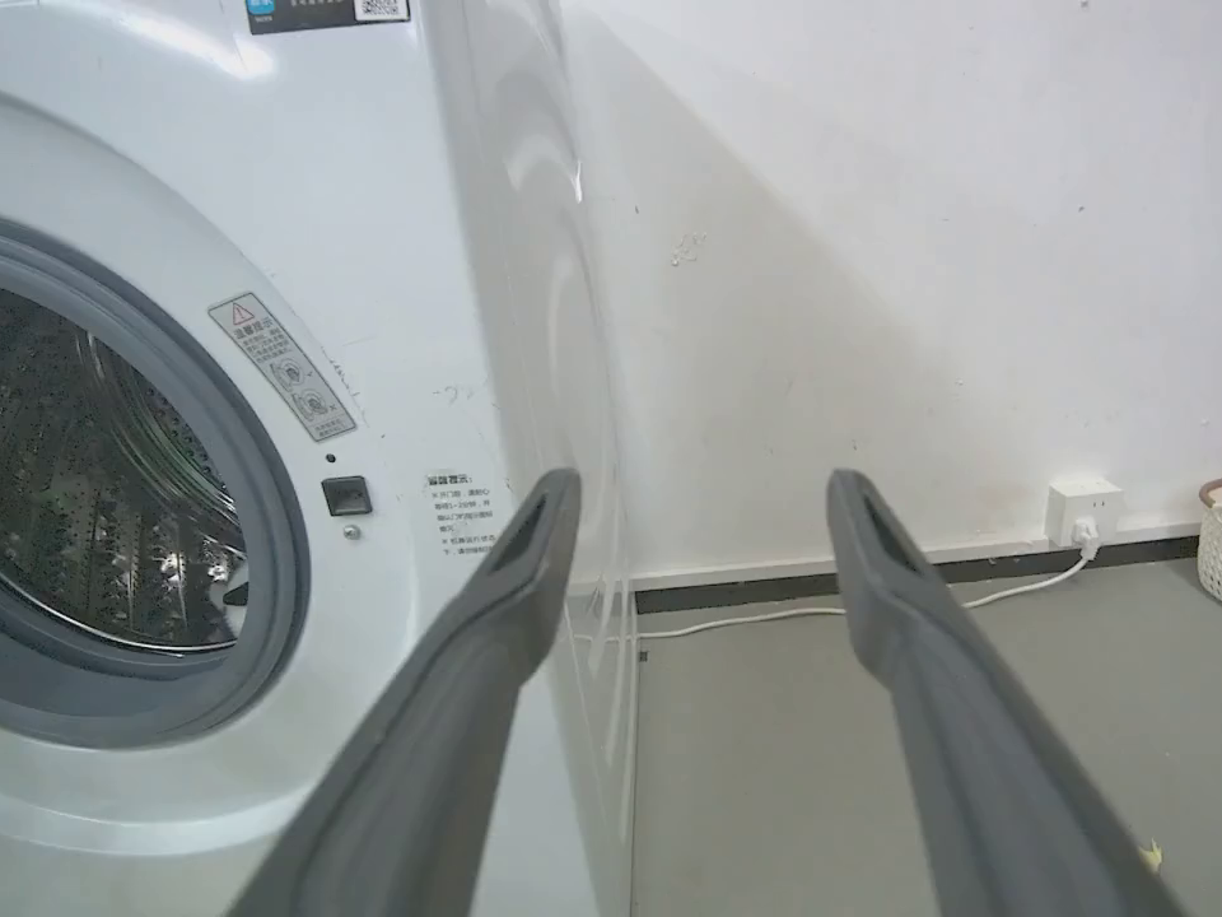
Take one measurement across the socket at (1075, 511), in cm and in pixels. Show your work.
Real size ≈ 10.8 cm
Edge pixels: (1046, 511), (1122, 511)
Apparent size = 1122 - 1046 = 76 px
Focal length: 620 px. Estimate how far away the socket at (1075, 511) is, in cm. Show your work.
Depth = focal length × real size / apparent size = 620 × 10.8 / 76 = 88.1 cm
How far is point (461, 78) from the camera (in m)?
0.274
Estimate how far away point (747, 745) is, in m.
0.737
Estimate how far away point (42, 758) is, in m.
0.399
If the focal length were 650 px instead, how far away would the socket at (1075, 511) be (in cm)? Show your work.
Depth = focal length × real size / apparent size = 650 × 10.8 / 76 = 92.4 cm
